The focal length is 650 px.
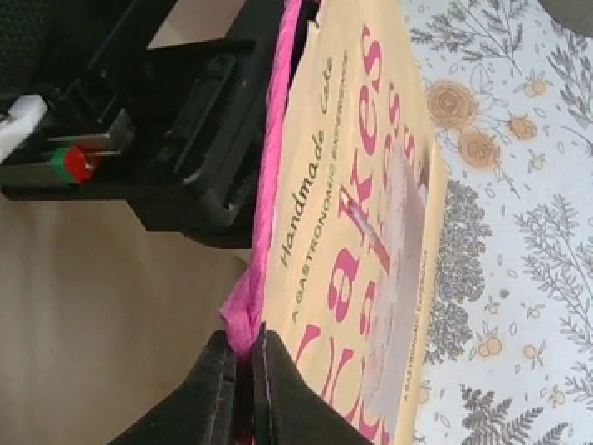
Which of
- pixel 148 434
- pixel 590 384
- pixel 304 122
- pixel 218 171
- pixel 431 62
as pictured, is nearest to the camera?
pixel 148 434

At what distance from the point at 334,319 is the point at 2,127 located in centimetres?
9.8

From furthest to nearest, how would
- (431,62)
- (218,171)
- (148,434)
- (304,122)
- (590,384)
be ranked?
(431,62) > (590,384) > (304,122) > (218,171) > (148,434)

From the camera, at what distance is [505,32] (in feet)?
1.709

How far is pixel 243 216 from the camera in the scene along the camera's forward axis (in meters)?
0.152

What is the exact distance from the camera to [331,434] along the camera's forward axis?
0.282ft

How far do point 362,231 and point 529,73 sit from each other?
0.360 m

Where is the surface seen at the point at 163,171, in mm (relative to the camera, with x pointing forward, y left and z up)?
(135, 28, 10)

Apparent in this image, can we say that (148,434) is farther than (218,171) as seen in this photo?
No

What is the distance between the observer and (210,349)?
128mm

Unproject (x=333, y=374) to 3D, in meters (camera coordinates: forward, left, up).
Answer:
(0.179, -0.010, -0.042)

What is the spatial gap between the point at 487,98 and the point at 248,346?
41.5cm

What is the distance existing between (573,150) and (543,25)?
10.7cm

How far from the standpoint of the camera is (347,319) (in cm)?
19.2

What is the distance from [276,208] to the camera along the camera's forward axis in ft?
0.485

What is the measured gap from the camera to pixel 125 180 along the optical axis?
13.9 centimetres

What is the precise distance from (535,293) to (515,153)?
104 millimetres

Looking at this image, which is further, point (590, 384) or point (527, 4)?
point (527, 4)

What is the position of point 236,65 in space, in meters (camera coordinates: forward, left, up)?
(0.154, 0.014, 0.036)

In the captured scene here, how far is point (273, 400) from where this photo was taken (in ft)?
0.324

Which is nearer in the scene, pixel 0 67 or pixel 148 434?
pixel 148 434

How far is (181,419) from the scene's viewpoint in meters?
0.090
